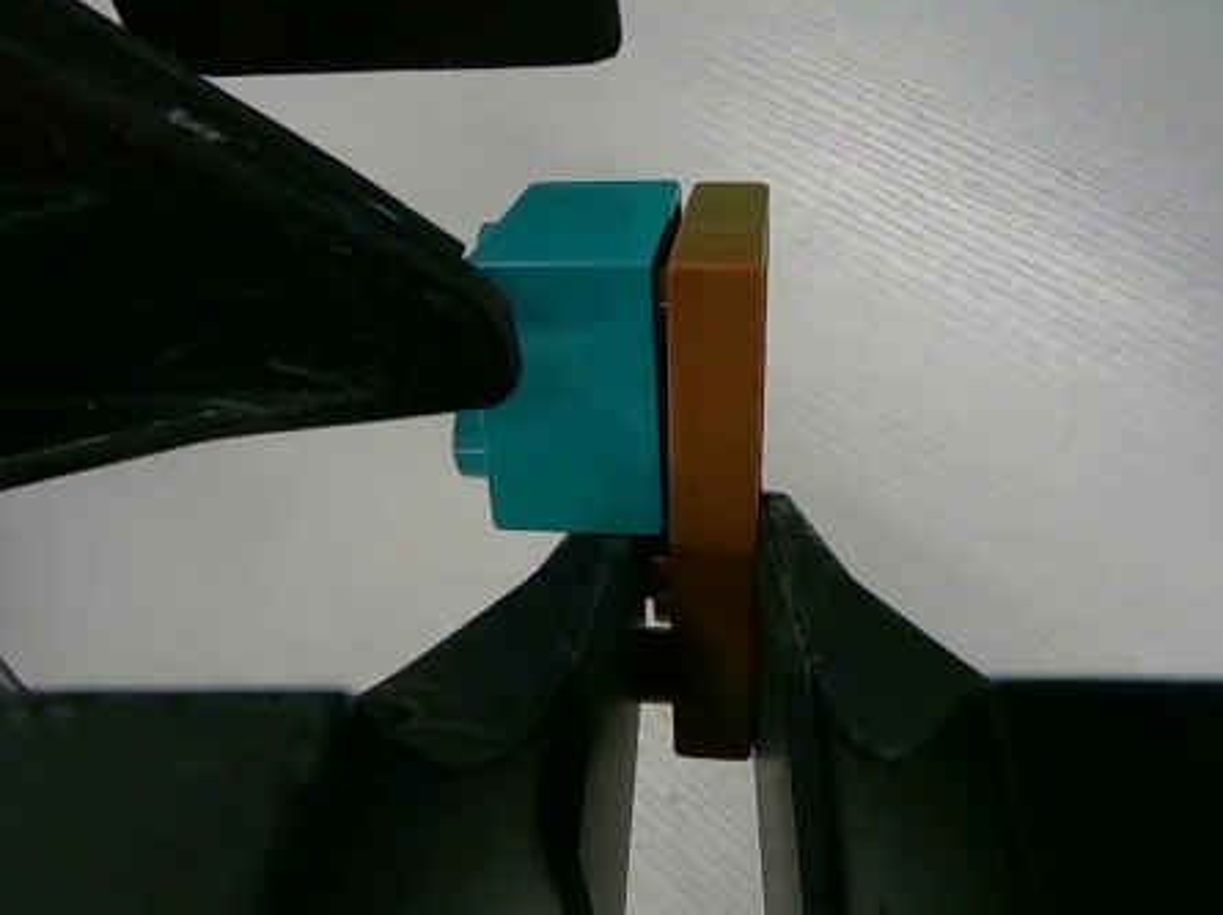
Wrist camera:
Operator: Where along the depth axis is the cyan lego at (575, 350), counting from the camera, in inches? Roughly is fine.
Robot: 4 inches
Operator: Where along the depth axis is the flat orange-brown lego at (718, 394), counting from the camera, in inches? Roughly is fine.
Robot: 4 inches
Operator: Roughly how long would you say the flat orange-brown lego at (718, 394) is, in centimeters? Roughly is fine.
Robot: 7 centimeters
